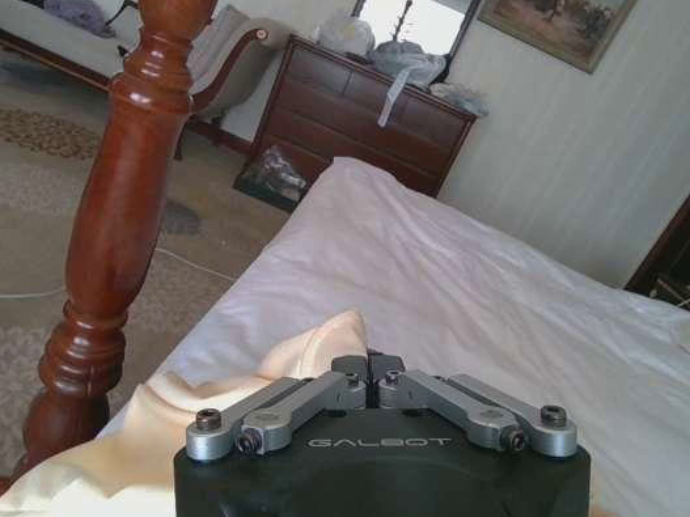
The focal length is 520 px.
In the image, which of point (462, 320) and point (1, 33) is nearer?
point (462, 320)

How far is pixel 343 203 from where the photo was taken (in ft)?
4.024

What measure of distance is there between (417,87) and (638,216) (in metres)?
1.827

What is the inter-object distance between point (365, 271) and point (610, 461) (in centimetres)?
44.8

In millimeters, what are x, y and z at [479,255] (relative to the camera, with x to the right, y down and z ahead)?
(341, -7, 1311)

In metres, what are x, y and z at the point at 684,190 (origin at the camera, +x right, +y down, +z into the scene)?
(2.259, -0.454, 3.440)

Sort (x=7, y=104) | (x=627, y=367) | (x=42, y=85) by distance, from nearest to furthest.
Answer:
(x=627, y=367)
(x=7, y=104)
(x=42, y=85)

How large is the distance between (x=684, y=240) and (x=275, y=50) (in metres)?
2.939

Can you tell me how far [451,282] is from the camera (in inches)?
41.09

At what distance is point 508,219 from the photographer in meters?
3.632

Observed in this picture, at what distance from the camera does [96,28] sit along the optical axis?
3.190 m

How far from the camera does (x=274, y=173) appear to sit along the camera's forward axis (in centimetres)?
307.1

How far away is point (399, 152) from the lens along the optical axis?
3063 mm

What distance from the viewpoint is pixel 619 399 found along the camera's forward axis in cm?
86.6

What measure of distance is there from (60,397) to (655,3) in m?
3.726

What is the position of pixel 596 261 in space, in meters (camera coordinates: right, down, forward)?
(1.777, 0.018, 3.665)

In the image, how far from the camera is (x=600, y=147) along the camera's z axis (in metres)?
3.405

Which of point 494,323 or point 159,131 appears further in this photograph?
point 494,323

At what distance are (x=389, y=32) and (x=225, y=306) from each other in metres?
3.011

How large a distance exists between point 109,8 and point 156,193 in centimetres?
352.6

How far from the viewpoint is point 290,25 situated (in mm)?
3330

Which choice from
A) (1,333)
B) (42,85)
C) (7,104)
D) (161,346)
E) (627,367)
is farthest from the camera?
(42,85)

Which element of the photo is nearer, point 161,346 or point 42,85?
point 161,346
